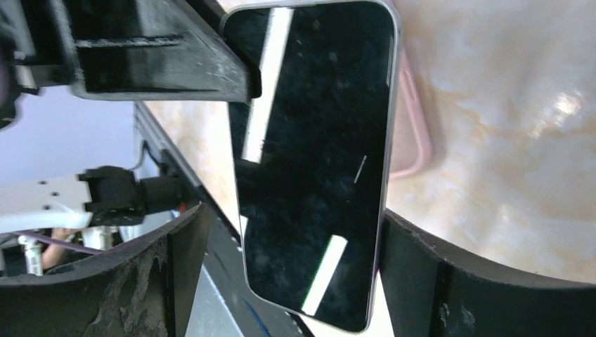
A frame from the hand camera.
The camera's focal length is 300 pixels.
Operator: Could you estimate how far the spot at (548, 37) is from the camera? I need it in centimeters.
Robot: Estimated at 13.9 centimeters.
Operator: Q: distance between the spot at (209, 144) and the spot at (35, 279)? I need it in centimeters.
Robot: About 38.8 centimeters, straight-line.
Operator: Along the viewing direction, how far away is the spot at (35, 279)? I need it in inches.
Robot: Its depth is about 2.4 inches.
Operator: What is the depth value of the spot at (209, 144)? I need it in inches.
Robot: The spot at (209, 144) sits about 17.3 inches away.
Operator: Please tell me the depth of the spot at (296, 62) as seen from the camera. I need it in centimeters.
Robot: Approximately 11.1 centimeters.
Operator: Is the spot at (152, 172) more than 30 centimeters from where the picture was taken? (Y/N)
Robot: Y
